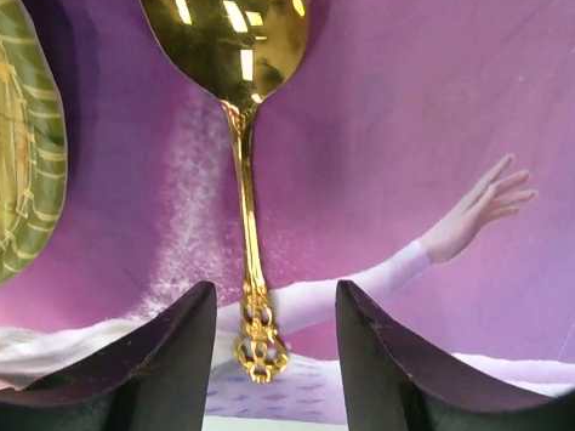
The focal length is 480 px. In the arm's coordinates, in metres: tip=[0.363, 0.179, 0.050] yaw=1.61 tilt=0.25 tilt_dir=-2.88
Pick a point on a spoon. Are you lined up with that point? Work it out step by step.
Spoon: at (226, 13)
Spot straight below the gripper: (279, 234)
Offset right in the image: about -0.013 m
Offset up in the image: about 0.077 m
Image right, in the arm's axes = (cos(yaw), sin(yaw)) = (cos(1.61), sin(1.61)) = (-0.039, 0.999)
Image up, in the arm's axes = (-sin(yaw), cos(yaw)) = (-0.999, -0.039)
Move = offset right * image right + offset up * image up = -0.013 * (-0.039, 0.999) + 0.077 * (-0.999, -0.039) = (-0.076, -0.016) m
New position = tip + move = (0.363, 0.179) + (-0.076, -0.016) = (0.287, 0.163) m
Length of the move = sqrt((-0.076)^2 + (-0.016)^2) = 0.078 m
Lined up (within 0.02 m)? 0.078 >= 0.02, so no
